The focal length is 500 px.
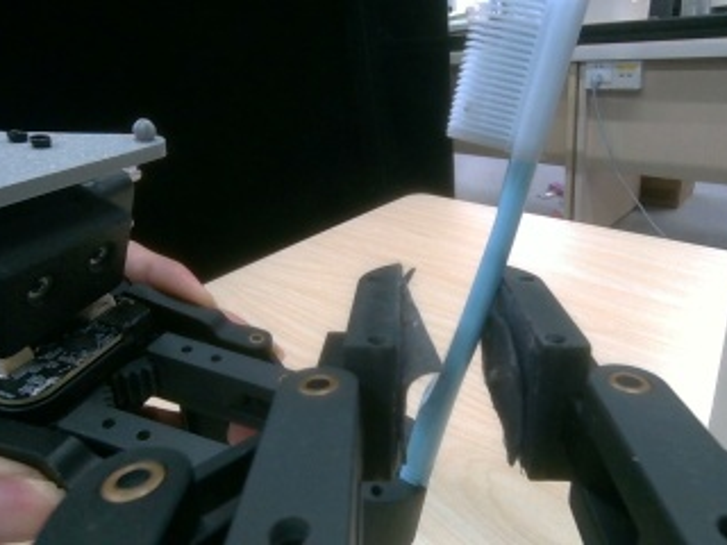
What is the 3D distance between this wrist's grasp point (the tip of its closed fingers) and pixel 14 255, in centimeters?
10.7

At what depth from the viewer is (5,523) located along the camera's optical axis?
0.347 feet

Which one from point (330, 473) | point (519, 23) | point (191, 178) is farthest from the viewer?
point (191, 178)

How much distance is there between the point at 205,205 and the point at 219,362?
119.8 centimetres

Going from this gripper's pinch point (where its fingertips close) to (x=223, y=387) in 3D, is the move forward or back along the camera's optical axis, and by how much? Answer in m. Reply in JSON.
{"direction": "forward", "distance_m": 0.043}

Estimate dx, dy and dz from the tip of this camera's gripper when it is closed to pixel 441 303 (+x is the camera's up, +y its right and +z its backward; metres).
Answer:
(-0.020, 0.049, -0.304)

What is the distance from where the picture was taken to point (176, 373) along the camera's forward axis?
0.160 m

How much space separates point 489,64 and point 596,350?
11.71 inches

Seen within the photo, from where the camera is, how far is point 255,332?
0.554 ft

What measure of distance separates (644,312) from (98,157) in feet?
1.193

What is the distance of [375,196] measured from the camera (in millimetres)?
1588

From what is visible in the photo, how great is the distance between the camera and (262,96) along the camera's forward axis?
131.1 cm

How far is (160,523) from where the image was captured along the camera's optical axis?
0.050 m

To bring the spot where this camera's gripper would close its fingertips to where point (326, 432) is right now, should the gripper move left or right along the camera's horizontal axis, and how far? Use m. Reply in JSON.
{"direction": "left", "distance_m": 0.022}

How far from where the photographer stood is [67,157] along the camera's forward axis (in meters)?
0.135

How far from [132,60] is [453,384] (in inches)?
47.39

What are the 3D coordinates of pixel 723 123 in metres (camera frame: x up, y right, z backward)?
(0.398, 0.962, -1.240)

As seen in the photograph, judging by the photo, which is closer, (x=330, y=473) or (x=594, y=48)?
(x=330, y=473)

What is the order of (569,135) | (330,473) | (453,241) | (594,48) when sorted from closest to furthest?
1. (330,473)
2. (453,241)
3. (594,48)
4. (569,135)

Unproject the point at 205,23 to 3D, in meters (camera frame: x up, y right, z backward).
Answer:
(0.575, -0.362, -1.165)

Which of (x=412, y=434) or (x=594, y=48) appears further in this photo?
(x=594, y=48)

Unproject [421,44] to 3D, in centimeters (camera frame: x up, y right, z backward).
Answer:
(61.1, 15.6, -130.8)

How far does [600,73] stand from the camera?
141.0cm

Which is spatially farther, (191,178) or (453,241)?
(191,178)

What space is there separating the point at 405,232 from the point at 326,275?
4.58 inches

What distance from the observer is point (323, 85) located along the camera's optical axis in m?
1.417

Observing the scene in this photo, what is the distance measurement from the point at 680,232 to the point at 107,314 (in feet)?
6.506
